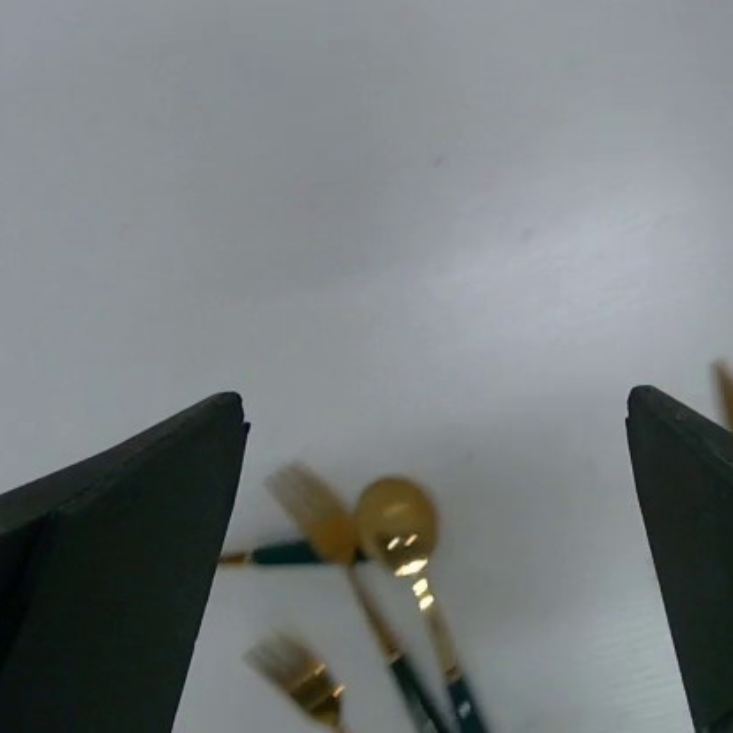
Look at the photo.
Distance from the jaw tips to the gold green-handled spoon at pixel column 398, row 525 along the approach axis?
Roughly 67 mm.
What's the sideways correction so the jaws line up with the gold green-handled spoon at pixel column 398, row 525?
26 mm to the left.
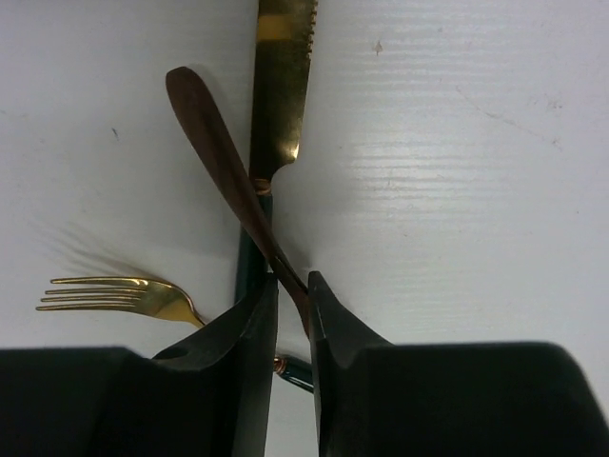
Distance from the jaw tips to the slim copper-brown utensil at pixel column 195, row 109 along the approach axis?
Roughly 19 mm.
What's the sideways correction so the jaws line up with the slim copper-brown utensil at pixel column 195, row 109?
28 mm to the left.
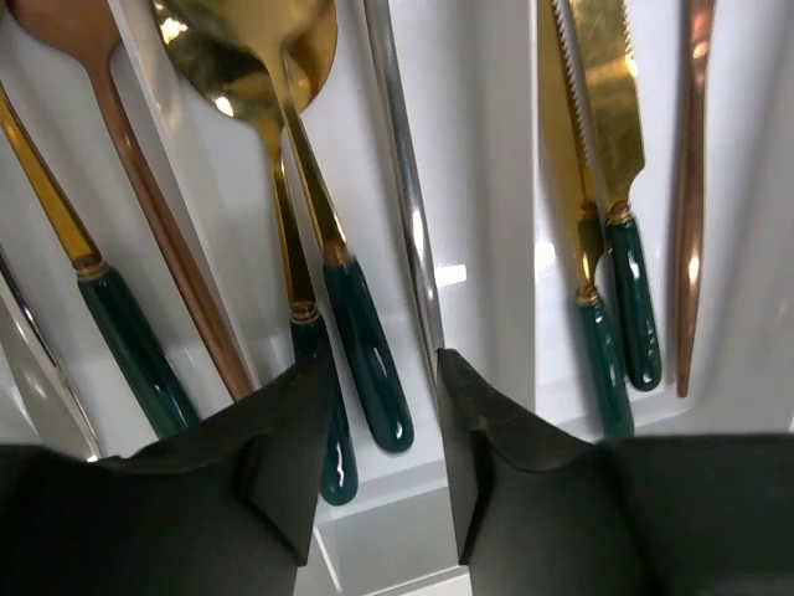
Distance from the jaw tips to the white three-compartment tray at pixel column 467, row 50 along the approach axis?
Roughly 51 mm.
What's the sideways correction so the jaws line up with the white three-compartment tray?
24 mm to the right.
